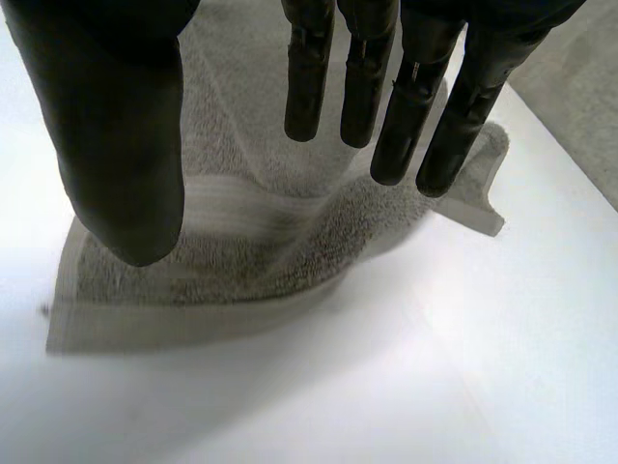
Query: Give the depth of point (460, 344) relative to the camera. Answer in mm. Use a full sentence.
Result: Point (460, 344) is at a depth of 246 millimetres.
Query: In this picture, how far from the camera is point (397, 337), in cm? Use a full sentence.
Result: The depth of point (397, 337) is 23 centimetres.
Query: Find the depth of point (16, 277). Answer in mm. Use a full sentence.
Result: The range from the camera to point (16, 277) is 158 millimetres.
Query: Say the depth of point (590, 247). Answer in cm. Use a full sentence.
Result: The z-distance from the camera to point (590, 247) is 45 centimetres.
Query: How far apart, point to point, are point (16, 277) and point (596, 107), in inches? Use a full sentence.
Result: A straight line from point (16, 277) to point (596, 107) would be 30 inches long.
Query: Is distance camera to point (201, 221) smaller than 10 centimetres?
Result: No.
